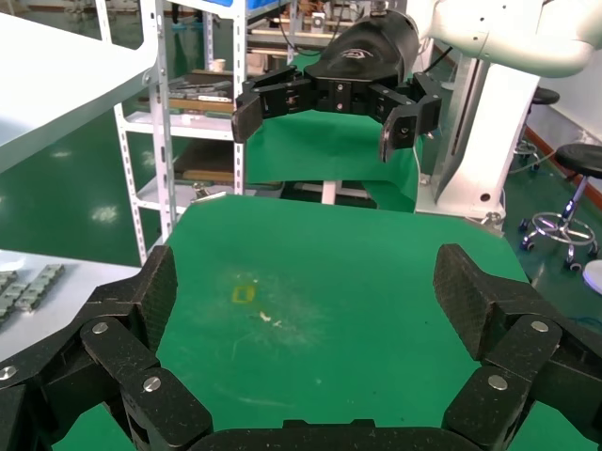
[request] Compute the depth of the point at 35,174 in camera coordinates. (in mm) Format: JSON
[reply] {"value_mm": 2506}
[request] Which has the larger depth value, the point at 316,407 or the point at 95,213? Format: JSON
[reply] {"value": "point at 95,213"}
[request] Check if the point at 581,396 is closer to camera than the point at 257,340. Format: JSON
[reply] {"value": true}
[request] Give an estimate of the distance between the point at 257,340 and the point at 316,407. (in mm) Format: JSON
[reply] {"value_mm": 112}
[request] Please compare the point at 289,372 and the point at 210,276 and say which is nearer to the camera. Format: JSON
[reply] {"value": "point at 289,372"}
